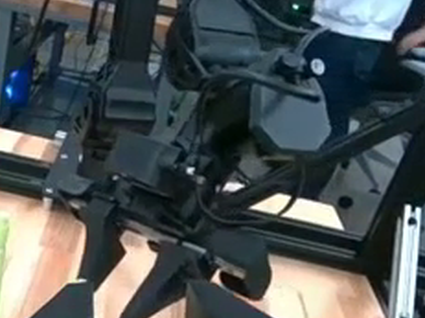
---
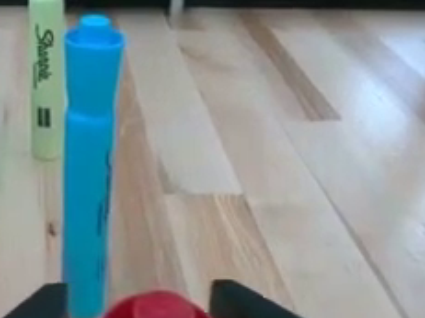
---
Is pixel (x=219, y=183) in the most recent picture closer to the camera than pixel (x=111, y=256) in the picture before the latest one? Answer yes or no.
Yes
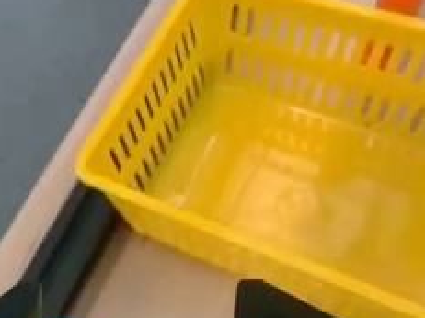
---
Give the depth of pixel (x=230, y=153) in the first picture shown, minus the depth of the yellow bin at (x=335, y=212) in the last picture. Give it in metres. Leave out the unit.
0.198
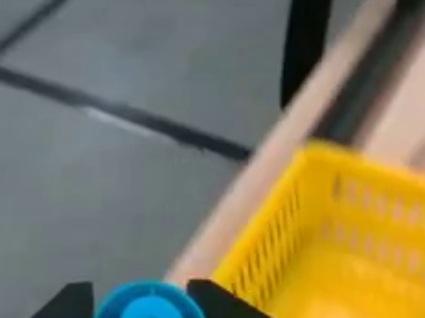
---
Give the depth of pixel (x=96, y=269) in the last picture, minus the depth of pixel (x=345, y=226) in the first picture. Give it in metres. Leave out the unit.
0.470
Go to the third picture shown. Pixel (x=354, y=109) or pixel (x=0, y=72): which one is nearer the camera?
pixel (x=354, y=109)
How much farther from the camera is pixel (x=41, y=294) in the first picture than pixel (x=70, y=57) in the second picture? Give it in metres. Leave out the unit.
0.388
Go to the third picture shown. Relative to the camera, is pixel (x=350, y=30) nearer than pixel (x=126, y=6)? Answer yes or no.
Yes
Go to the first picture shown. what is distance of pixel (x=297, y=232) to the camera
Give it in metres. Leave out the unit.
0.812
